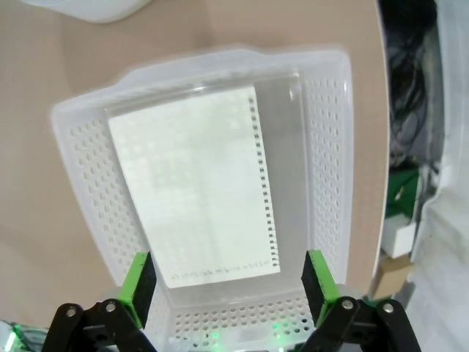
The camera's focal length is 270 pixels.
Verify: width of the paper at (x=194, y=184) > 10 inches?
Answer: no
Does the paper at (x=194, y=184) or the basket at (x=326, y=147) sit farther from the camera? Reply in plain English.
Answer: Between the paper at (x=194, y=184) and the basket at (x=326, y=147), the greater distance from the camera belongs to the paper.
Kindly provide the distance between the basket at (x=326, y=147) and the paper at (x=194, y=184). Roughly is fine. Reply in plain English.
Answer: distance from the basket at (x=326, y=147) to the paper at (x=194, y=184) is roughly 5 inches
